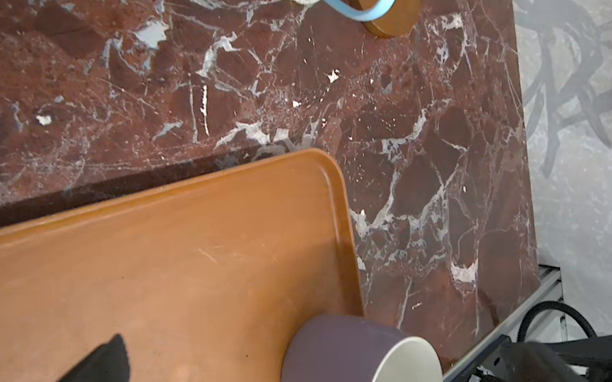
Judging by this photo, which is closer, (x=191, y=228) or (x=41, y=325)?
(x=41, y=325)

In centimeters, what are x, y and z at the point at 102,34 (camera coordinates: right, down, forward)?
(-12.0, -8.7, 23.1)

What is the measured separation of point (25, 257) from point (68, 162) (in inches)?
1.92

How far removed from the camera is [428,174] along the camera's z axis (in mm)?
445

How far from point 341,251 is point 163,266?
0.151 meters

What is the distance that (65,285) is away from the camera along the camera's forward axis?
226mm

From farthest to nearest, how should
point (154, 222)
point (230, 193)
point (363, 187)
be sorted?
1. point (363, 187)
2. point (230, 193)
3. point (154, 222)

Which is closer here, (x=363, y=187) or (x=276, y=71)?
(x=276, y=71)

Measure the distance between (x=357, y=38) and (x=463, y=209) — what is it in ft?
0.805

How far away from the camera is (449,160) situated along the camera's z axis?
0.471 meters

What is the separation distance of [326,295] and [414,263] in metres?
0.127

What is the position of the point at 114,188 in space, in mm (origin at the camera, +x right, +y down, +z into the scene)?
(-112, -3, 242)

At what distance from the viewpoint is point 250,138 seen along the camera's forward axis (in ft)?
0.979

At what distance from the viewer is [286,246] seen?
31.8cm

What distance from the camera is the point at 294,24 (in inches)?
12.56

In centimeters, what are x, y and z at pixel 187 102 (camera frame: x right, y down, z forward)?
(-7.9, -5.6, 26.6)

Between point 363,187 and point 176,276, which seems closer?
point 176,276

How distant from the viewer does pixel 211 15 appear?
0.274m

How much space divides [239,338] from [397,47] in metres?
0.297

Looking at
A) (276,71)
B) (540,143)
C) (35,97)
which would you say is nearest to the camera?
(35,97)

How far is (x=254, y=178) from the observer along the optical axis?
0.297 m

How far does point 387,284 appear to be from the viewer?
40.1cm

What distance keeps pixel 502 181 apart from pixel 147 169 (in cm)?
48.2
